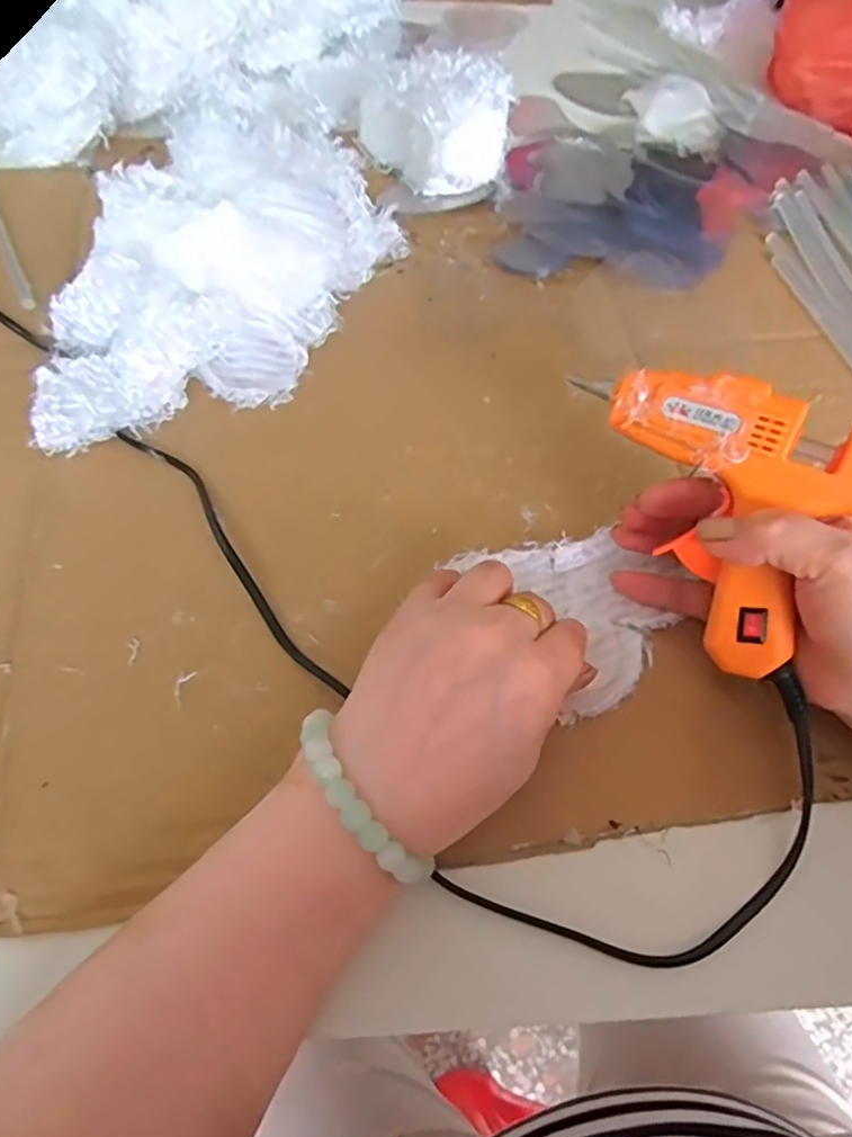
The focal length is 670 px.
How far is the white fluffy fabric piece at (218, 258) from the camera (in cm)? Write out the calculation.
Opposite edges: (35, 442), (354, 153)
Physical size ≈ 25.3 cm
Size in pixels = √((354 − 35)² + (442 − 153)²) = 430 px
Depth = focal length × physical size ÷ size in pixels = 670 × 25.3 ÷ 430 = 39.4 cm
